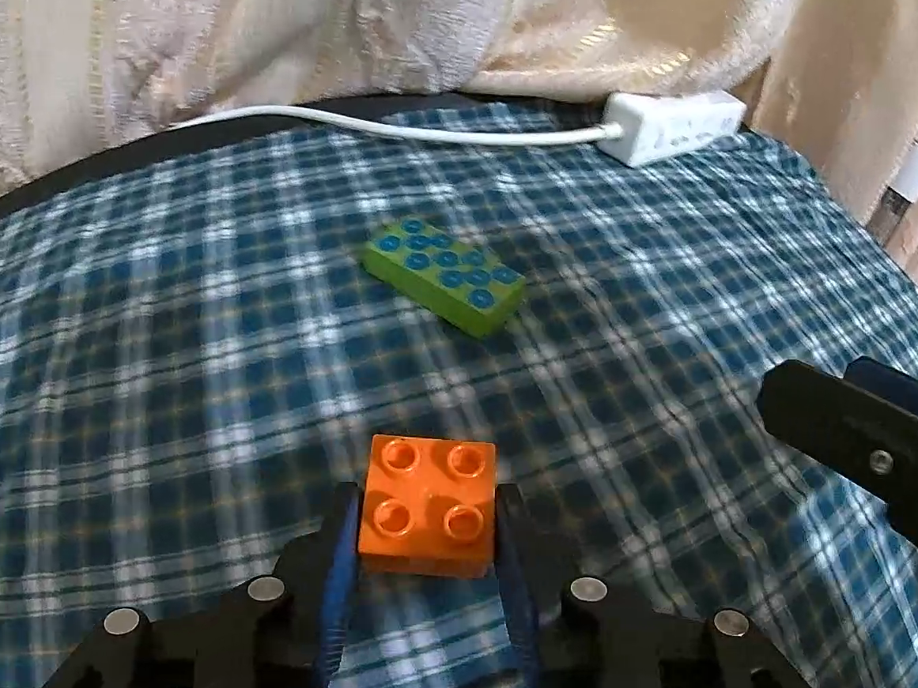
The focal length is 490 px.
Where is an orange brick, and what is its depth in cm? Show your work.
Position in the image: (428, 491)
Edges: (423, 573), (434, 439)
Size in the image = √((434 - 423)² + (573 - 439)²) = 134 px
Real size ≈ 3.3 cm
Distance = focal length × real size / size in the image = 490 × 3.3 / 134 = 12.1 cm
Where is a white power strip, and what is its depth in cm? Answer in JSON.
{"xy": [657, 128], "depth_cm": 26.5}
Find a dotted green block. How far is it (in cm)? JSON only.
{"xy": [451, 277], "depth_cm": 18.1}
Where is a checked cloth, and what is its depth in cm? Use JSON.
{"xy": [103, 399], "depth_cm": 15.5}
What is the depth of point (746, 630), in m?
0.060
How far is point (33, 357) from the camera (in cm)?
16.3
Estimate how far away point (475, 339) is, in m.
0.182
